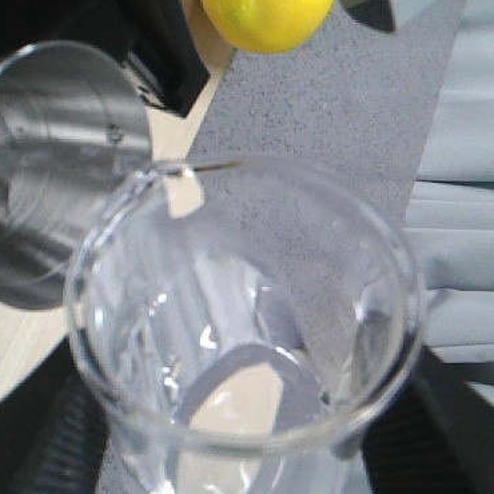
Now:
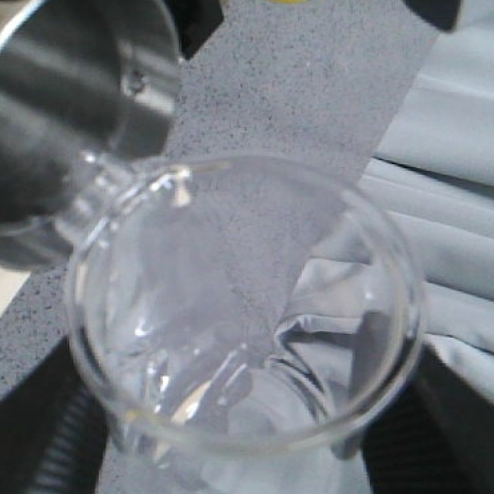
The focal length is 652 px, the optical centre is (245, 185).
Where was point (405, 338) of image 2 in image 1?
on the gripper
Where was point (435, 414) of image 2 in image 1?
on the gripper
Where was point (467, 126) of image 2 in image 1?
out of view
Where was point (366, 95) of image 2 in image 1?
[392, 122]
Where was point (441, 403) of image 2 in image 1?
on the gripper
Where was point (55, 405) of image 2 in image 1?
on the gripper
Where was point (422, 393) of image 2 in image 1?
on the gripper
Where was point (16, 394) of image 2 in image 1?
on the gripper
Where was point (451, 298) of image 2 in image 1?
out of view
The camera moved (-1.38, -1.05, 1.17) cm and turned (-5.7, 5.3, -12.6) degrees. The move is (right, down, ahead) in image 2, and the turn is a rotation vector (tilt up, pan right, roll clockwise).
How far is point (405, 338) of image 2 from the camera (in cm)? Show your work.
Match in image 1: it moves with the camera, so can't triangulate
Depth ~ 10.1 cm
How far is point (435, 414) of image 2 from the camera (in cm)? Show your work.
Match in image 1: it moves with the camera, so can't triangulate
Depth ~ 8.2 cm
